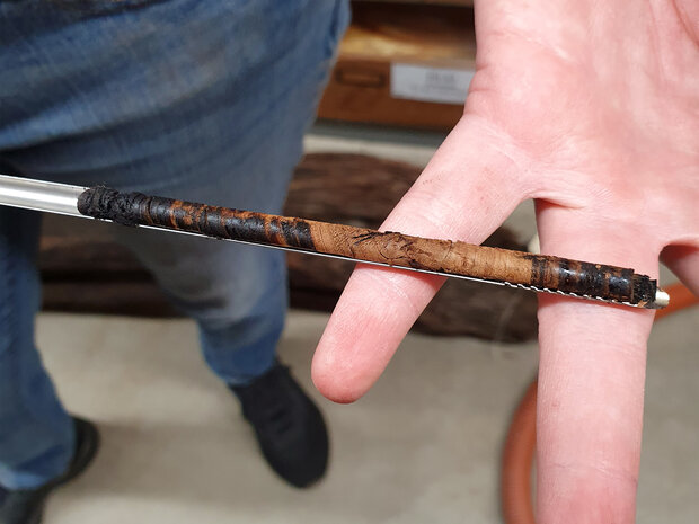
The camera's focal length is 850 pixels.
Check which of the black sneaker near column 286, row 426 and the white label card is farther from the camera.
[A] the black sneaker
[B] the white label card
B

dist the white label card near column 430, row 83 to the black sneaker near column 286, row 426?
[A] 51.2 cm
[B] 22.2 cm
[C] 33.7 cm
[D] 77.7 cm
A

